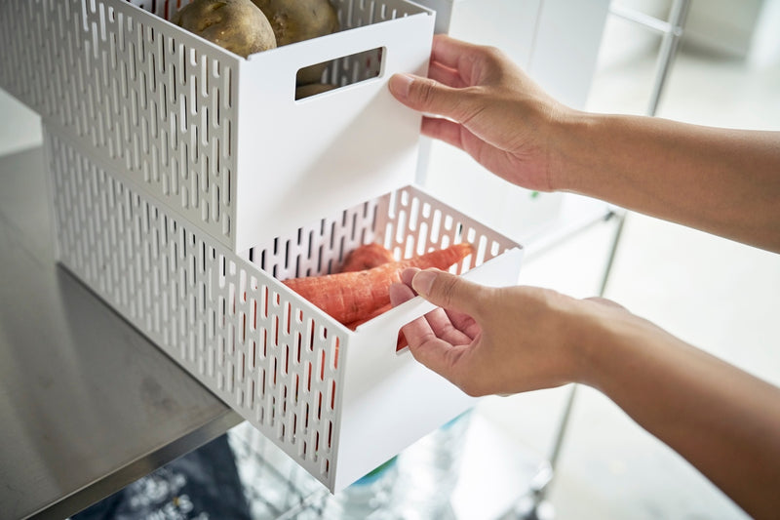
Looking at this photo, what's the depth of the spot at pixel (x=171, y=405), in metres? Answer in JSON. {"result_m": 0.88}
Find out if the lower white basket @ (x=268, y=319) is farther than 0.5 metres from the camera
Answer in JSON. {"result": true}
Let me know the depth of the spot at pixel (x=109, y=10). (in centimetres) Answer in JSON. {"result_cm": 80}
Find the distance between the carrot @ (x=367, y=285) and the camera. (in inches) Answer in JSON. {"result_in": 34}
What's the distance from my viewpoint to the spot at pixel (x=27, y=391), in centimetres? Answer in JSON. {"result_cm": 88}
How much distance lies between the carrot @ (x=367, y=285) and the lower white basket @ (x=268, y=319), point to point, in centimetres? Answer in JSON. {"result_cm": 10}
